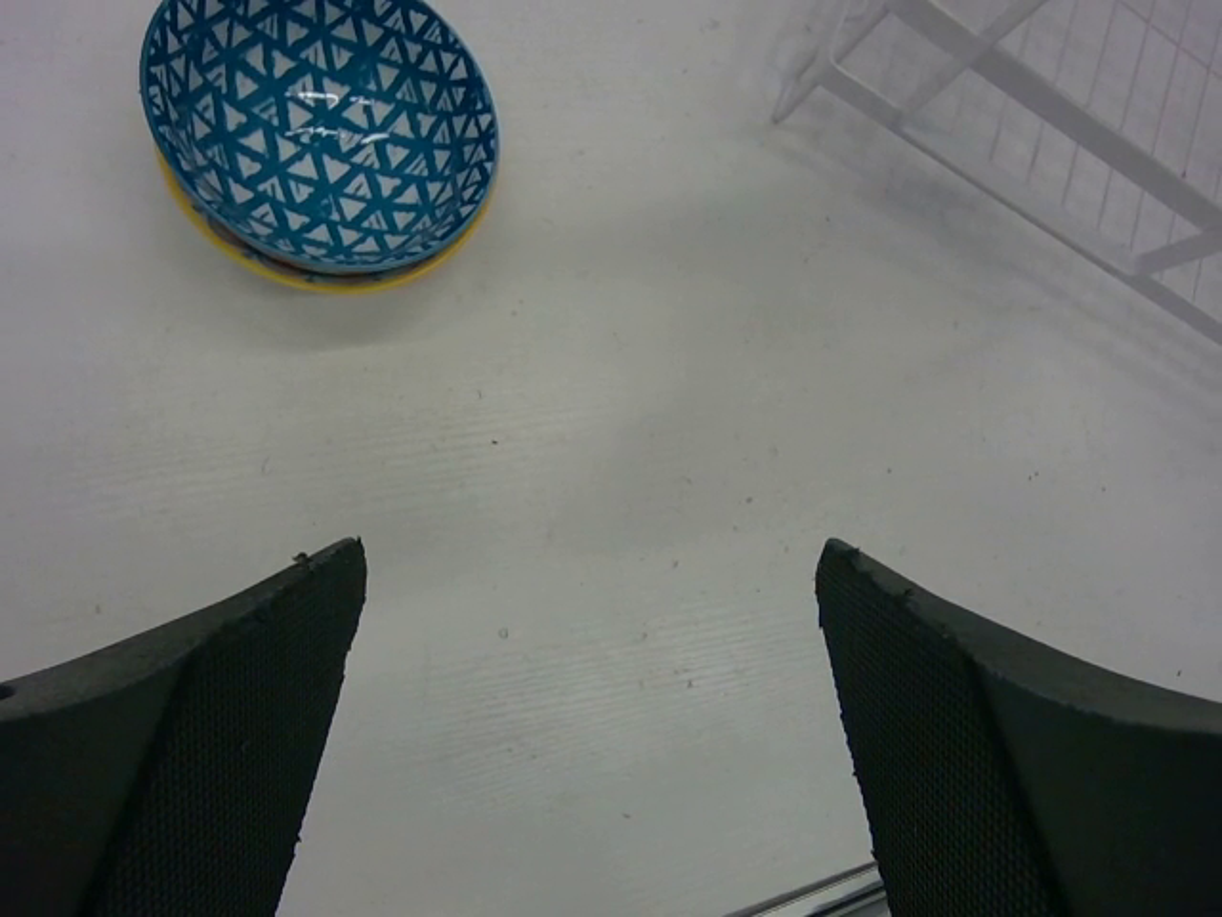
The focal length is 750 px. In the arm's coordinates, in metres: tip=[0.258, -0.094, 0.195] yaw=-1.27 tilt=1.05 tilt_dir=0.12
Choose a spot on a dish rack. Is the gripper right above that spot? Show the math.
Dish rack: pixel (1075, 109)
Going straight down, the gripper lands at: (467, 593)
Offset right in the picture ≈ 0.239 m
Offset up in the picture ≈ 0.206 m
Picture right, in the arm's axes = (cos(yaw), sin(yaw)) = (cos(-1.27), sin(-1.27)) = (0.296, -0.955)
Picture up, in the arm's axes = (-sin(yaw), cos(yaw)) = (0.955, 0.296)
Move = offset right * picture right + offset up * picture up = 0.239 * (0.296, -0.955) + 0.206 * (0.955, 0.296) = (0.267, -0.167) m
New position = tip + move = (0.258, -0.094) + (0.267, -0.167) = (0.525, -0.261) m
Distance to move = sqrt(0.267^2 + (-0.167)^2) = 0.315 m
Lined up (within 0.02 m)? 0.315 >= 0.02, so no
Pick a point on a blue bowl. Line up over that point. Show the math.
Blue bowl: pixel (325, 125)
Going straight down, the gripper lands at: (467, 593)
Offset right in the picture ≈ -0.070 m
Offset up in the picture ≈ 0.192 m
Picture right, in the arm's axes = (cos(yaw), sin(yaw)) = (cos(-1.27), sin(-1.27)) = (0.296, -0.955)
Picture up, in the arm's axes = (-sin(yaw), cos(yaw)) = (0.955, 0.296)
Move = offset right * picture right + offset up * picture up = -0.070 * (0.296, -0.955) + 0.192 * (0.955, 0.296) = (0.163, 0.124) m
New position = tip + move = (0.258, -0.094) + (0.163, 0.124) = (0.421, 0.030) m
Distance to move = sqrt(0.163^2 + 0.124^2) = 0.205 m
Already lined up (within 0.02 m)? 0.205 >= 0.02, so no
